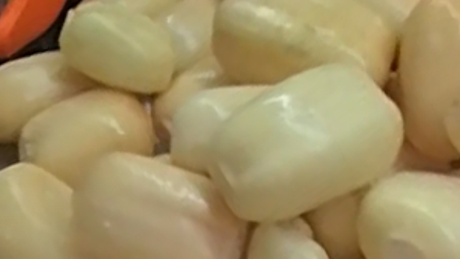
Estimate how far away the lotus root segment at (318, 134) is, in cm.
58.5
